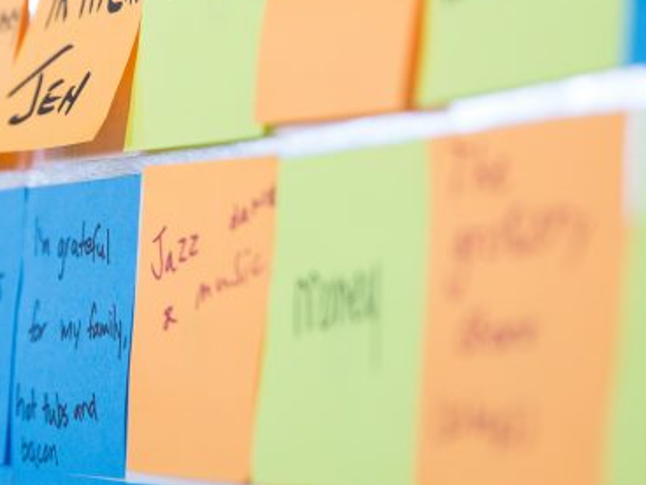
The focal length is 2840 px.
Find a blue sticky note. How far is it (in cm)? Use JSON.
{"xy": [76, 329], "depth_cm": 72.0}
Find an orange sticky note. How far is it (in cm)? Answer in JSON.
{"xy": [522, 310], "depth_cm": 57.3}
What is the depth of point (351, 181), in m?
0.626
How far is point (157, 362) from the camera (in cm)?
68.3
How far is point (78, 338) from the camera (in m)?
0.718
